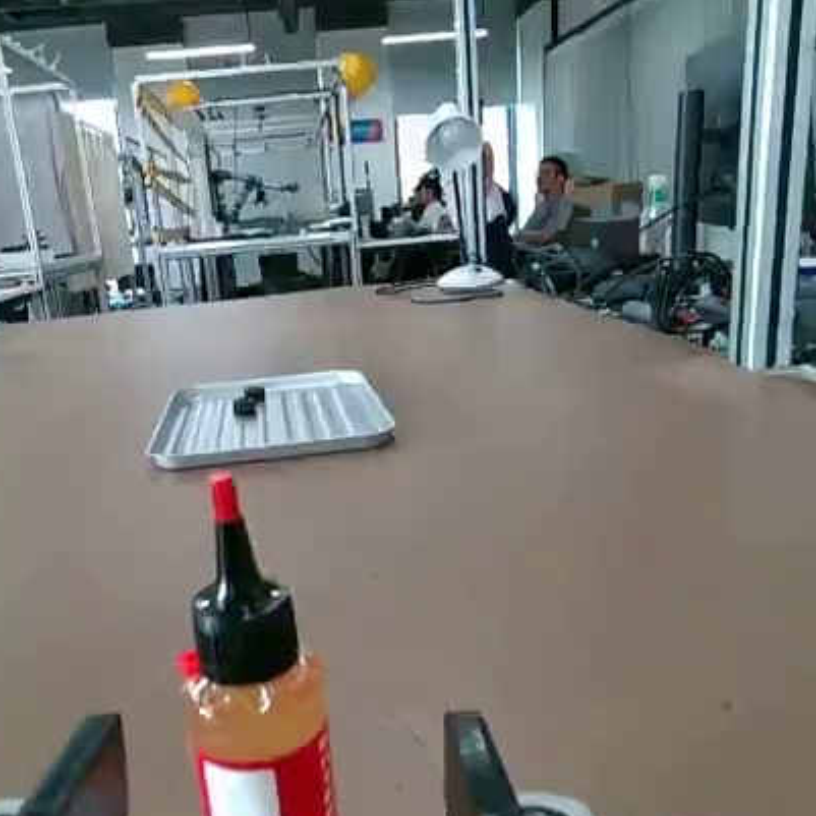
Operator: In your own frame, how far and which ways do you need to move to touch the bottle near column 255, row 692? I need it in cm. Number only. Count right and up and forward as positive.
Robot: [-0.8, 0.4, 1.0]
